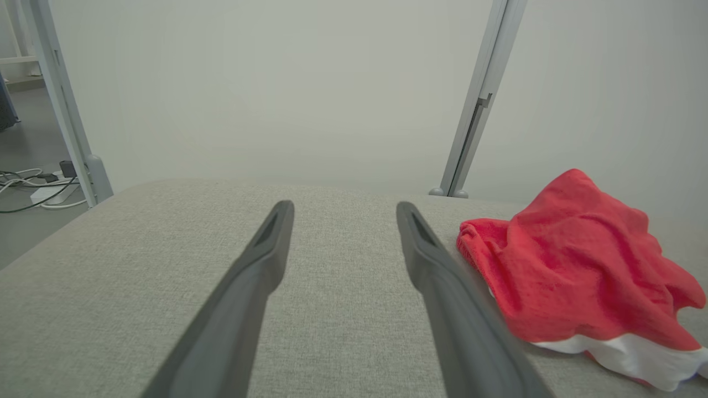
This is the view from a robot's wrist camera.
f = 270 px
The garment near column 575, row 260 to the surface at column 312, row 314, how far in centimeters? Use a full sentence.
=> As the crow flies, the garment near column 575, row 260 to the surface at column 312, row 314 is 21.3 cm.
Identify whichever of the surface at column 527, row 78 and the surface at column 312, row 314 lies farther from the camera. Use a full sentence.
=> Ranking the surface at column 527, row 78 and the surface at column 312, row 314 by depth, the farther comes out as the surface at column 527, row 78.
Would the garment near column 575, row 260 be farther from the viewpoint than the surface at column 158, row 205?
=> nope
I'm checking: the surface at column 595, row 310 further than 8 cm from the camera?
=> yep
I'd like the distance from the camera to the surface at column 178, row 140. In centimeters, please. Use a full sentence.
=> Along the camera's viewing axis, the surface at column 178, row 140 is 70.6 cm out.
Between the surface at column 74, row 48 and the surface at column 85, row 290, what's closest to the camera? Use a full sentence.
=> The nearer to the camera, of the surface at column 74, row 48 and the surface at column 85, row 290, is the surface at column 85, row 290.
